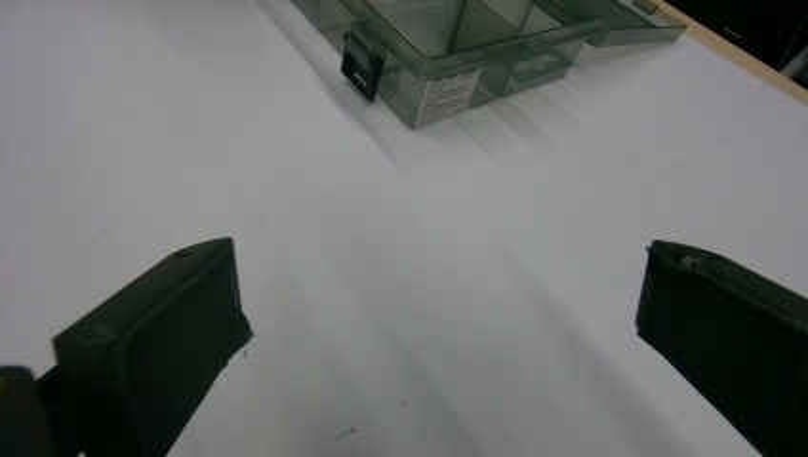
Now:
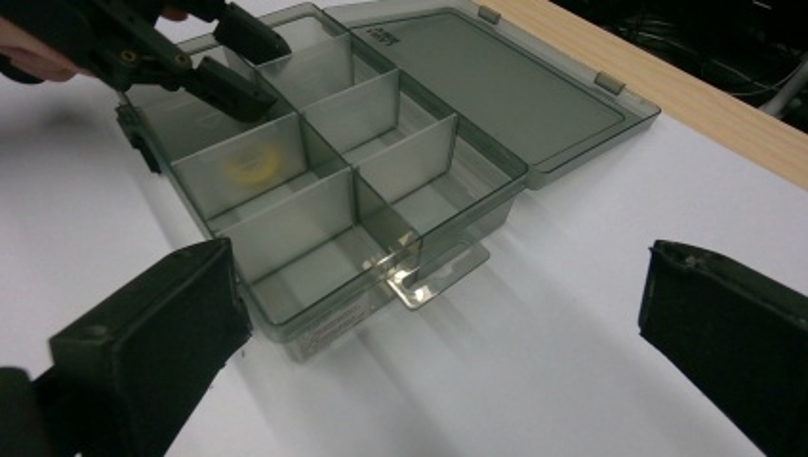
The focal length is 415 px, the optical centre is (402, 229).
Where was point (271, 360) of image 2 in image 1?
[388, 126]
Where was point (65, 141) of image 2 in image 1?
out of view
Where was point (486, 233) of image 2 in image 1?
[553, 77]
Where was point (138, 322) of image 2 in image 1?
on the gripper
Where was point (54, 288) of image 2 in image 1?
[194, 51]
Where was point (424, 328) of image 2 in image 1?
[506, 127]
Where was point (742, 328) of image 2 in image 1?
on the gripper
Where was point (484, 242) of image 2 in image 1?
[549, 86]
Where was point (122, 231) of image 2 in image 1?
[246, 25]
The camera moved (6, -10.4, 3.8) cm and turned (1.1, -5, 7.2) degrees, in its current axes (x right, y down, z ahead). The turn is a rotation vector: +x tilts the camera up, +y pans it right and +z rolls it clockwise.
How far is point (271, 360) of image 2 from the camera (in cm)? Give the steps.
Match in image 1: (388, 126)
Lens distortion: small
Corrected for the turn = (388, 126) rotated by (-1.1, 5, -7.2) degrees = (412, 135)
Parallax in y = 135 - 360 = -225 px
Pixels from centre = 135 - 229 = -94 px
Depth = (focal length · move down - pixels from centre · move ahead) / parallax = (415 · (-10.4) - (-94) · 3.8) / (-225) = (-4316 - (-357.2)) / (-225) = -3958.8 / (-225) = 17.6 cm
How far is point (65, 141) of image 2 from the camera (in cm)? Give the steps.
Match in image 1: out of view, so can't triangulate
Depth ≈ 24.7 cm
